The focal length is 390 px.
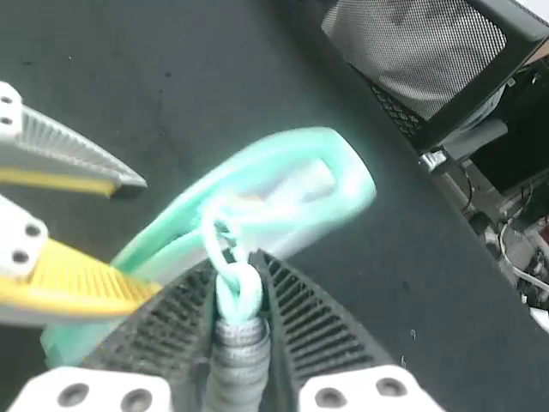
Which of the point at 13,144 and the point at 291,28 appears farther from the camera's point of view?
the point at 291,28

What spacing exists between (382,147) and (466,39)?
19.0 centimetres

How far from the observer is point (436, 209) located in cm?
49.0

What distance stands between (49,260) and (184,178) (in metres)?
0.264

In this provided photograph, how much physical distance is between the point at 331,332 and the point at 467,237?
1.483 feet

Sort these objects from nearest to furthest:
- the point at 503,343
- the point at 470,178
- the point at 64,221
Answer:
the point at 64,221, the point at 503,343, the point at 470,178

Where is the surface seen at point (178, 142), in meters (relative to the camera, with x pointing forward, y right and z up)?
(0.409, -0.095, 0.061)

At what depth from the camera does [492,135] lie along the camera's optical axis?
0.877 m

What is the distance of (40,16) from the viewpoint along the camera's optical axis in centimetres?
42.5

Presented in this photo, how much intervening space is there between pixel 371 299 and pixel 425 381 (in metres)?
0.091

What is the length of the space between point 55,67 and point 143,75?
3.41 inches

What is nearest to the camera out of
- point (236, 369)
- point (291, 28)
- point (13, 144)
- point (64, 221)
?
point (236, 369)

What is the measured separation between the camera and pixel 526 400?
1.349ft

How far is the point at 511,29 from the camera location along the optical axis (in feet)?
1.499

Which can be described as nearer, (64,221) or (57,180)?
(57,180)

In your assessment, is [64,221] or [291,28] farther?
[291,28]

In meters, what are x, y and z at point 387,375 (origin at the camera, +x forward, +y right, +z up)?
(0.081, 0.024, -0.036)

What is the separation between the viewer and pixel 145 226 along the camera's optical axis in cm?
35.9

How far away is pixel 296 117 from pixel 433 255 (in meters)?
0.231

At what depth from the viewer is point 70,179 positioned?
0.190 metres

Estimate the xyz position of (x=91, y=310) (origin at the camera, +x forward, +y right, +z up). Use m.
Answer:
(0.133, -0.061, -0.038)

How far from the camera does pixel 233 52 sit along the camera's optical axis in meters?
0.493

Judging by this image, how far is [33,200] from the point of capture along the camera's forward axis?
0.337m
